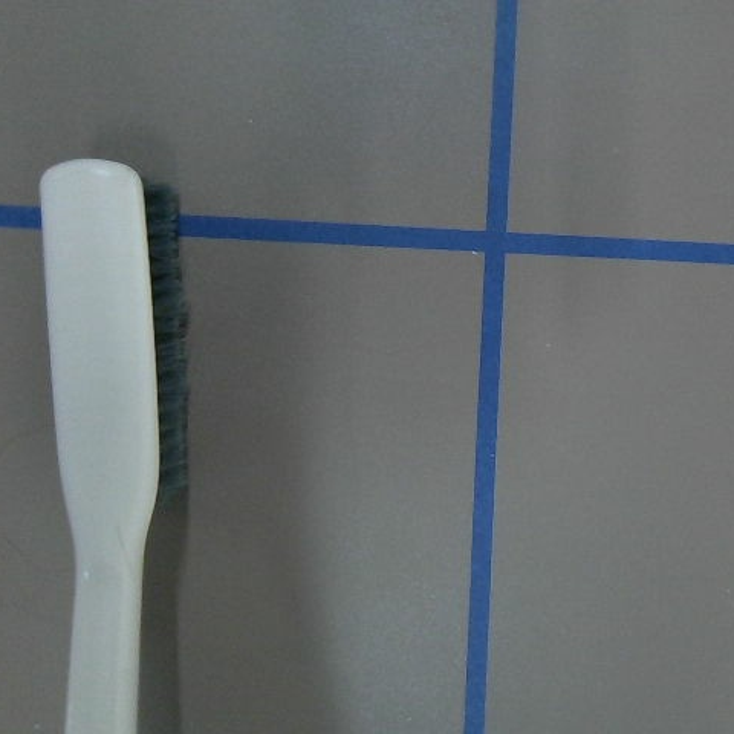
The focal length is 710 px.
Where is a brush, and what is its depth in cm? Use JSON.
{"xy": [116, 314], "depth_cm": 28.1}
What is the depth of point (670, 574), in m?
0.35
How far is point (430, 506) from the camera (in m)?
0.34
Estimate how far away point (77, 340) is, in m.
0.28
